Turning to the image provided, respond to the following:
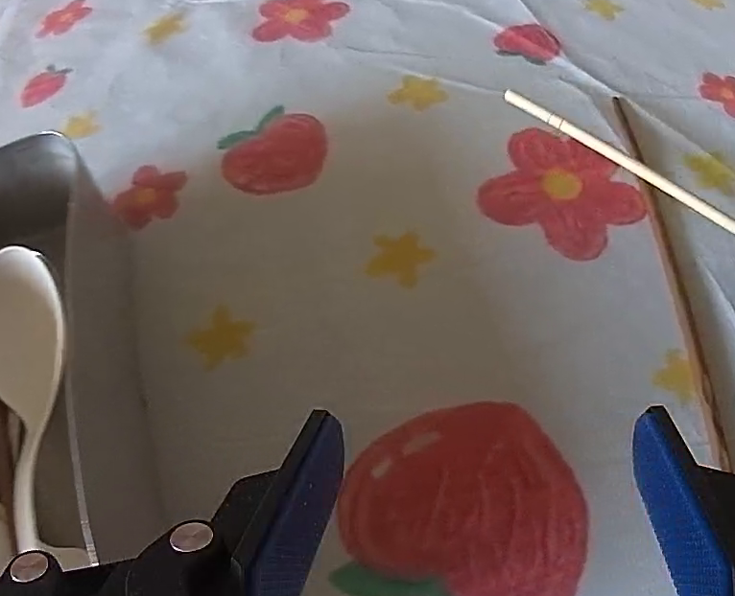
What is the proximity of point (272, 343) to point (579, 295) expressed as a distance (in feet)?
0.368

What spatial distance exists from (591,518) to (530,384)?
50mm

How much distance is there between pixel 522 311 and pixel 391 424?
62 mm

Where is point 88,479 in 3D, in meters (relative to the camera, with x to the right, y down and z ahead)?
(-0.075, 0.047, 0.138)

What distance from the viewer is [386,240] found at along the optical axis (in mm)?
226

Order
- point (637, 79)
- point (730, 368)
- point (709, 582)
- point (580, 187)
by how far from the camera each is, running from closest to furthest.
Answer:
point (709, 582), point (730, 368), point (580, 187), point (637, 79)

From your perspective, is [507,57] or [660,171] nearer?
[660,171]

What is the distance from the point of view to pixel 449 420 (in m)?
0.189

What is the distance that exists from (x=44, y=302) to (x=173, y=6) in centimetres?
22.6

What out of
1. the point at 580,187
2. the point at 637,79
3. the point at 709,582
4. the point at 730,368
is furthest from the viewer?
the point at 637,79

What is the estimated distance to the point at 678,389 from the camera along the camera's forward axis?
0.602ft

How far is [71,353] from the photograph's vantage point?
15.4 centimetres

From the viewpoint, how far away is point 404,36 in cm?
28.8

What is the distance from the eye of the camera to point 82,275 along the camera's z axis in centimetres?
17.5

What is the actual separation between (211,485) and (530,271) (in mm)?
137

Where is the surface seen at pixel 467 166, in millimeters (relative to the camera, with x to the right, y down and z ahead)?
(41, -55, 240)

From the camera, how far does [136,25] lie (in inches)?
12.69

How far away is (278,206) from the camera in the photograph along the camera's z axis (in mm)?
239

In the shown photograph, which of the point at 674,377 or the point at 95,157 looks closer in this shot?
the point at 674,377

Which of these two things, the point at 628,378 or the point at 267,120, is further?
the point at 267,120

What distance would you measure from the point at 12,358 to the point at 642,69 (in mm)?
317

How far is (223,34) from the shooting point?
30.5cm

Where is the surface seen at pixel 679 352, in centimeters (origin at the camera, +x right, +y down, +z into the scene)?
(11.1, 2.1, 19.0)
